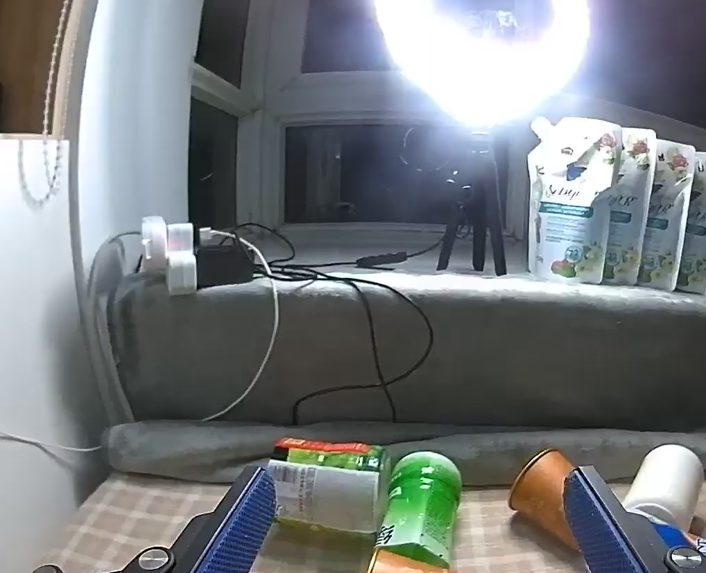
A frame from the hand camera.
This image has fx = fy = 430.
**For this image, determine the depth of pixel (256, 100). (in metres)**
1.065 metres.

**Compare pixel (177, 61) with pixel (373, 323): which one is closer to the camera?**
Pixel (373, 323).

**Measure the straight-line distance from pixel (376, 353) to pixel (373, 323). (in metres)**
0.030 metres.

**Depth of pixel (693, 333) from the viewer (metres)?**
0.371 metres.

**Give me the direct distance from pixel (419, 141) to pixel (177, 61). (in metres)**
0.700 metres.

**How far does pixel (376, 353) lie from the point of view of this shot (metres)?**
0.414 metres.

